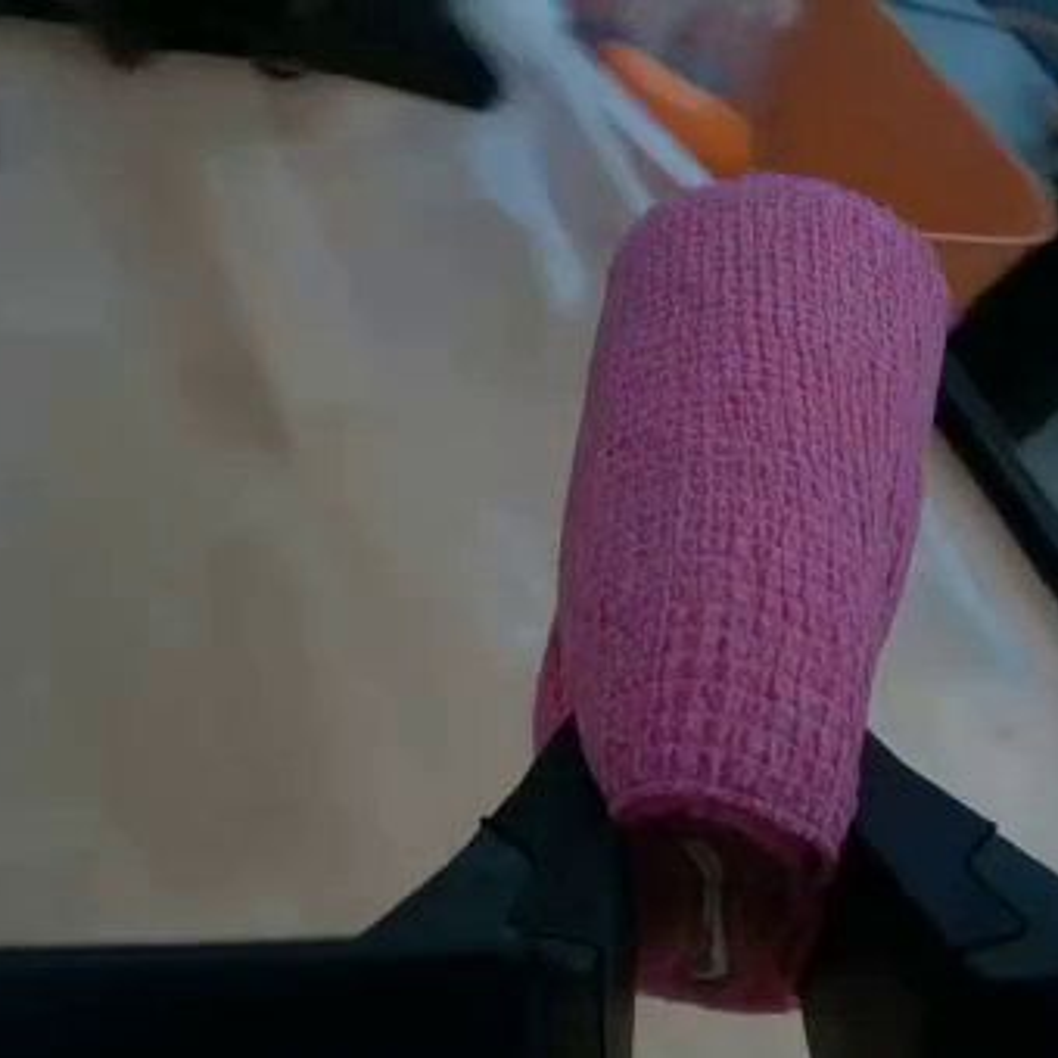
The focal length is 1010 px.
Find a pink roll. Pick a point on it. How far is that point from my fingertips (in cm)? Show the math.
Where the fingertips would meet: pixel (704, 737), depth ≈ 10.9 cm
Pink roll: pixel (767, 362), depth ≈ 10.0 cm
Forward = object depth - fingertip depth = 10.0 - 10.9 = -0.9 cm
Right of the fingertips ≈ 0.5 cm
Down from the fingertips ≈ -3.9 cm
Straight-line distance = √(forward² + right² + down²) = √((-0.9)² + 0.5² + (-3.9)²) = 4.0 cm
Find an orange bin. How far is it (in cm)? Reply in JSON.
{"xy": [863, 122], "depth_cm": 53.6}
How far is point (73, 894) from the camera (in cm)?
26.0
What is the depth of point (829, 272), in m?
0.107
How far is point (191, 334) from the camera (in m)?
0.379
